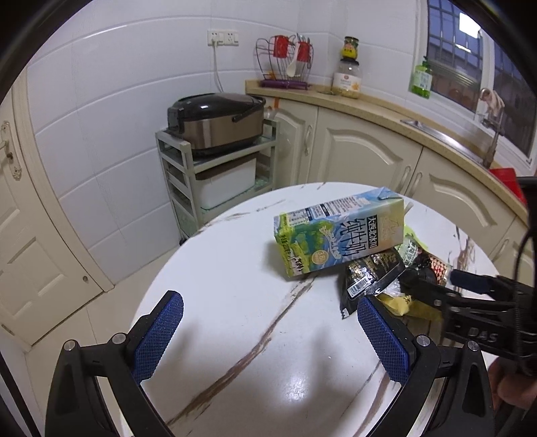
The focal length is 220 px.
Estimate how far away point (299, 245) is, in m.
0.216
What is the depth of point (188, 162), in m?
0.692
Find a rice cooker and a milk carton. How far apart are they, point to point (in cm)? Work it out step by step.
Rice cooker: pixel (214, 120), depth ~ 65.5 cm
Milk carton: pixel (339, 235), depth ~ 21.0 cm
Offset in the image plane ~ 47.9 cm
Depth offset = 65.5 - 21.0 = 44.5 cm
Distance = sqrt(offset in the image plane**2 + depth offset**2) = sqrt(47.9**2 + 44.5**2) = 65.4 cm
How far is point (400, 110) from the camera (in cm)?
93.0
